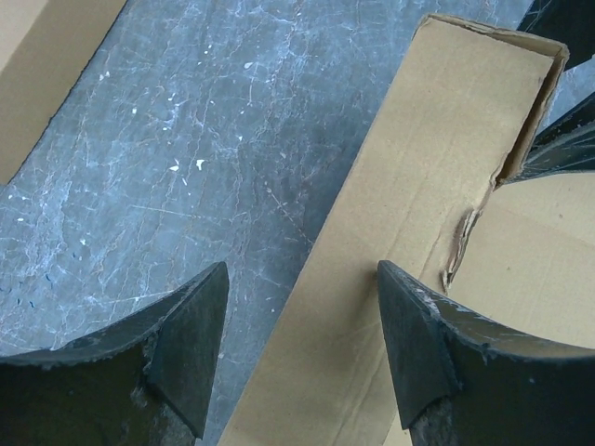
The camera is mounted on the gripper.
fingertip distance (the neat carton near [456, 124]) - 3.6 inches
